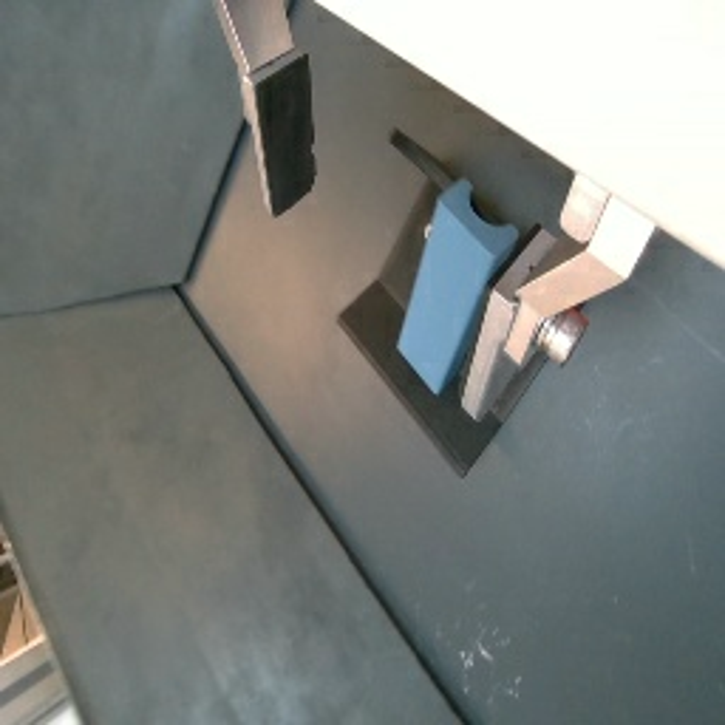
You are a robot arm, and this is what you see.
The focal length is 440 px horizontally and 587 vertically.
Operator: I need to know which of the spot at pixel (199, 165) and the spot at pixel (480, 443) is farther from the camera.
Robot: spot at pixel (199, 165)
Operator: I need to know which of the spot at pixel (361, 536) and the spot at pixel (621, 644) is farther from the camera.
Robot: spot at pixel (361, 536)
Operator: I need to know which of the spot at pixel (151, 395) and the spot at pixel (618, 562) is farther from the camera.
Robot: spot at pixel (151, 395)
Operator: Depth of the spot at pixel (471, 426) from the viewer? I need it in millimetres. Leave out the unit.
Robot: 289
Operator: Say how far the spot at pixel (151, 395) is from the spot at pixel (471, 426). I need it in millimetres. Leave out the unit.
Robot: 291
